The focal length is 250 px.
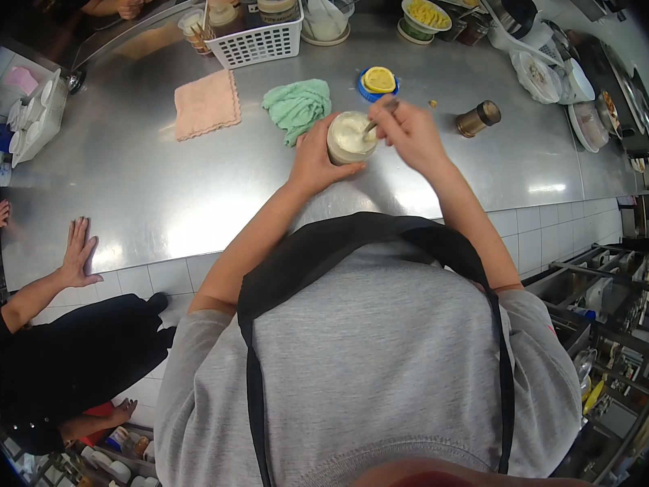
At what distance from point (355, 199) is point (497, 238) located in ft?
0.77

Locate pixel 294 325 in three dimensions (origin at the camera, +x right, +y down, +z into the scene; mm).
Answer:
(-20, 56, 163)

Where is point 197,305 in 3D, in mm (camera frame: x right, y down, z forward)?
(-160, 77, 277)

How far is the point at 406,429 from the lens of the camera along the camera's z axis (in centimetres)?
11.7

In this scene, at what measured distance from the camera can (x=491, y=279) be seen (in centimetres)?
24.7

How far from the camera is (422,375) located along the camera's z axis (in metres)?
0.14

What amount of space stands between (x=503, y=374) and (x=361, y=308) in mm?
121

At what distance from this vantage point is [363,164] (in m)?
0.36

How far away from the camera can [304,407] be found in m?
0.13

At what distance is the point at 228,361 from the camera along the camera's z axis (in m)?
0.15

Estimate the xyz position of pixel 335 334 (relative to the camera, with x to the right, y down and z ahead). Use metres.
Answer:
(0.007, 0.062, 0.161)

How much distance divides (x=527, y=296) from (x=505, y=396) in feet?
0.55

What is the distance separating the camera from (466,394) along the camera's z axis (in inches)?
4.80

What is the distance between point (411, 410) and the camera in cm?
12.6

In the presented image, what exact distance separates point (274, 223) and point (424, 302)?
232 mm

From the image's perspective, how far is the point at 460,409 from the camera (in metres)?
0.12
